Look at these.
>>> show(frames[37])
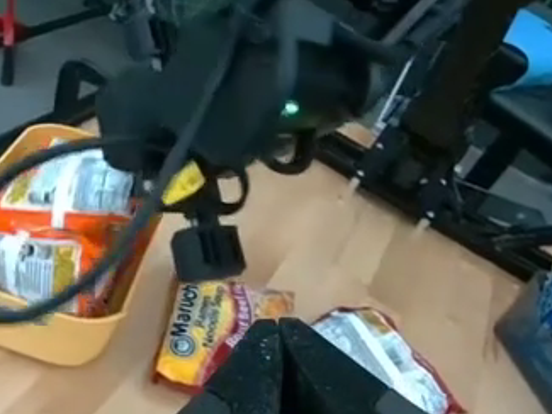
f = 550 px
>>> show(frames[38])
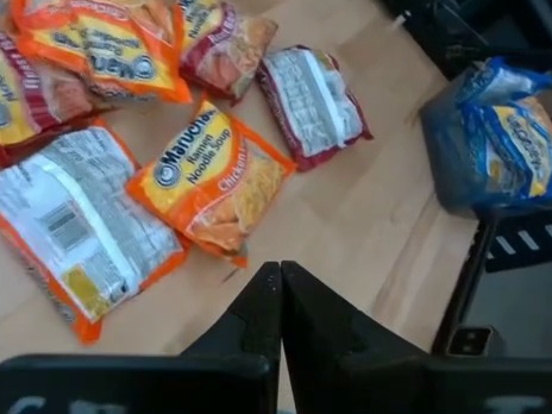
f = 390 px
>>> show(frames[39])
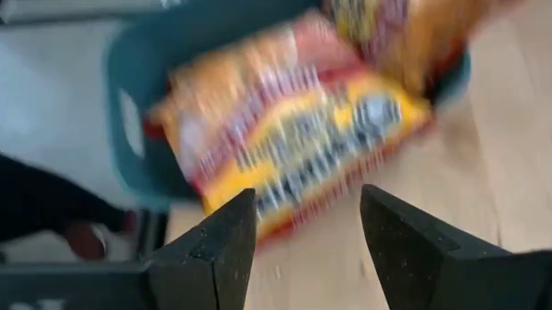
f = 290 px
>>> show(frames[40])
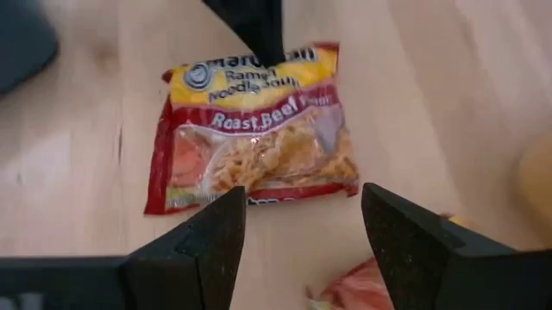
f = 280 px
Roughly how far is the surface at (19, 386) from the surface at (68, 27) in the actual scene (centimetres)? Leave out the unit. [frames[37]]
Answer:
250.2
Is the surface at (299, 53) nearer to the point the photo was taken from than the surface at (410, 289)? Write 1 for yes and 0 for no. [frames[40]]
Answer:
0
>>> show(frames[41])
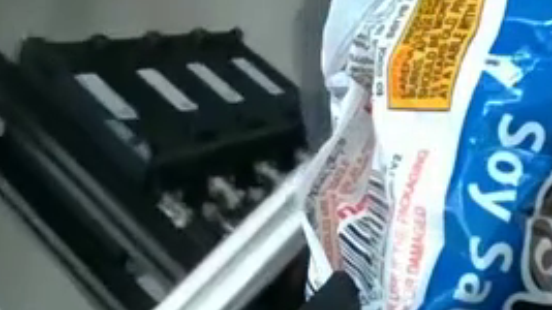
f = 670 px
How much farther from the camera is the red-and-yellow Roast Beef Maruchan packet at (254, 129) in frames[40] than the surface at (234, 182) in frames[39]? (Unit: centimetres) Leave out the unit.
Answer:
5.0
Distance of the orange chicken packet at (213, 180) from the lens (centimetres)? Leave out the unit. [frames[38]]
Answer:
32.0
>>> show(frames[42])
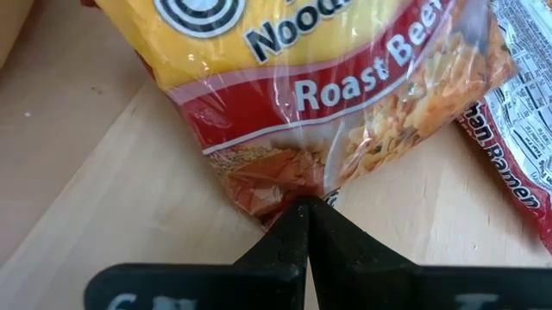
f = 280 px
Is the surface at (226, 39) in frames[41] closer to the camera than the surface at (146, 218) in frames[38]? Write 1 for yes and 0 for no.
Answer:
0
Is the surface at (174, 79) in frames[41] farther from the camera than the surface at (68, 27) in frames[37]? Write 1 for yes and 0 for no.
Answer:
0
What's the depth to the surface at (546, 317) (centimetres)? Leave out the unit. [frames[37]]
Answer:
60.6
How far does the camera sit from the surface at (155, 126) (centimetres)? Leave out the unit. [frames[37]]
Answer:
28.7
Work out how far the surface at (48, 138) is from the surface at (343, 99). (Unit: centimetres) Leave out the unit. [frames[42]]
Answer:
9.7
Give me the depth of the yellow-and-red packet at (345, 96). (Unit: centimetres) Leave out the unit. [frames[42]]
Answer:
8.9
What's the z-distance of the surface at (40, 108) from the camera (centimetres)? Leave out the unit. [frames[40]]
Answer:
24.5
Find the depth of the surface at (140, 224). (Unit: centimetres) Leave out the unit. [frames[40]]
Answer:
20.8
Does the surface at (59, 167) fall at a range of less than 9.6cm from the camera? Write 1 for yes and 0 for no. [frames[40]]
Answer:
0
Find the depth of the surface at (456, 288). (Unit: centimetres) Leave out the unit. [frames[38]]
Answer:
53.5
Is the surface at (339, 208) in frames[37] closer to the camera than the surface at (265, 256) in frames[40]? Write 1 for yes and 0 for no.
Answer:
0
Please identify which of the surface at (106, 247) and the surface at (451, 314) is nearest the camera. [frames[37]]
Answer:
surface at (106, 247)
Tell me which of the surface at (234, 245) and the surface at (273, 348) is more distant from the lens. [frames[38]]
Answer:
surface at (234, 245)
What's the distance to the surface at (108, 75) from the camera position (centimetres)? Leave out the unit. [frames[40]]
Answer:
24.9
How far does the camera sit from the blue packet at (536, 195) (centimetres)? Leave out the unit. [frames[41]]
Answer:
7.1
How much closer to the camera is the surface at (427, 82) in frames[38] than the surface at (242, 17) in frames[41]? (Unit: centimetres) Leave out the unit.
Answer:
66.5
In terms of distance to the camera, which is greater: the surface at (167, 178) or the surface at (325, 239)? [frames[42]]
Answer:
surface at (167, 178)
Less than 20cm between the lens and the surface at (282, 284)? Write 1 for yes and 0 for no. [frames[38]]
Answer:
1
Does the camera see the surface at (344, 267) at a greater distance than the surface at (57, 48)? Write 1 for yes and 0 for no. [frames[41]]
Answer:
0
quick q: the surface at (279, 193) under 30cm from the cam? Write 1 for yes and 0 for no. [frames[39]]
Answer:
1
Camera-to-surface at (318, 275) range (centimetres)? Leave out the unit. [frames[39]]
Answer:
19.1
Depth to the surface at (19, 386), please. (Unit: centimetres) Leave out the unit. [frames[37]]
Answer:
37.4
